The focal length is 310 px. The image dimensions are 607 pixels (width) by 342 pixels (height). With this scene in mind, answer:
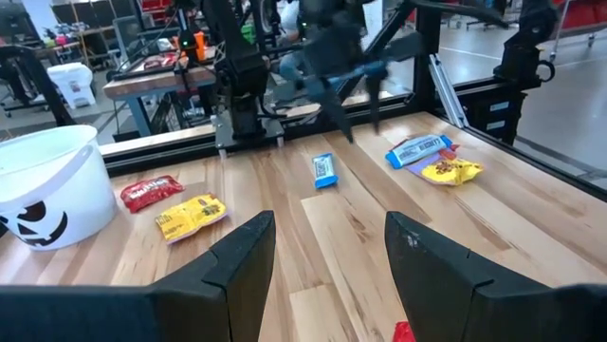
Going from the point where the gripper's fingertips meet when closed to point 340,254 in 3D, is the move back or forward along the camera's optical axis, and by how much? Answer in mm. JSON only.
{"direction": "forward", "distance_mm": 210}

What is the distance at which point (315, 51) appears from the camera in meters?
0.33

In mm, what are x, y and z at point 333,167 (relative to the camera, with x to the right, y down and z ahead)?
(43, -9, 476)

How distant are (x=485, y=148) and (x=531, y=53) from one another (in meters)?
0.33

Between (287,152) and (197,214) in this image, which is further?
(287,152)

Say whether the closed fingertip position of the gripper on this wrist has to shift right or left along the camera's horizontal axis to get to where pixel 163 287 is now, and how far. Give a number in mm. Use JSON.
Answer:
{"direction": "left", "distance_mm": 37}

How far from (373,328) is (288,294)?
80mm

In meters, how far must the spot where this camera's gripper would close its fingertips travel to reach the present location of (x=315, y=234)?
0.25

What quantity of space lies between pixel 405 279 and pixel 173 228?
350 millimetres

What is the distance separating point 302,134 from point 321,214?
0.801 feet

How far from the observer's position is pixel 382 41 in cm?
55.1

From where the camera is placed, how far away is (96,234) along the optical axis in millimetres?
400

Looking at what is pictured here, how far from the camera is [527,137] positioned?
220.1 centimetres

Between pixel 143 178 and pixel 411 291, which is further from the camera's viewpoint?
pixel 143 178

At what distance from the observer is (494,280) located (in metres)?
0.06

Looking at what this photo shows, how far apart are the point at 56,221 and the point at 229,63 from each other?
323 mm

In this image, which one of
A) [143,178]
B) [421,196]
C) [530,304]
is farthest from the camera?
[143,178]

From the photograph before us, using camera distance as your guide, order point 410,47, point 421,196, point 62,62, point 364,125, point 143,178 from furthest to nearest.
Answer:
1. point 62,62
2. point 364,125
3. point 143,178
4. point 421,196
5. point 410,47

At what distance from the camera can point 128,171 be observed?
0.55 m

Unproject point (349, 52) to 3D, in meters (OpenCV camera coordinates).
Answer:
(0.047, -0.128, 0.326)

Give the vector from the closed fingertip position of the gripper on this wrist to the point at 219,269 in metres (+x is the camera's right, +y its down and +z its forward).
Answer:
(-0.028, 0.001, -0.045)

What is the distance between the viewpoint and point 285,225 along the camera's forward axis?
37.1 cm

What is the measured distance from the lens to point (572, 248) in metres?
0.29

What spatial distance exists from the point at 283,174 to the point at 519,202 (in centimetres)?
31.1

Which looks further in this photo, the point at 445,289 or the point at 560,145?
the point at 560,145

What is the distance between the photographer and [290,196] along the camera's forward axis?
423 mm

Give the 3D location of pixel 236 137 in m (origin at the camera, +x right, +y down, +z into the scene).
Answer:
(-0.128, -0.068, 0.571)
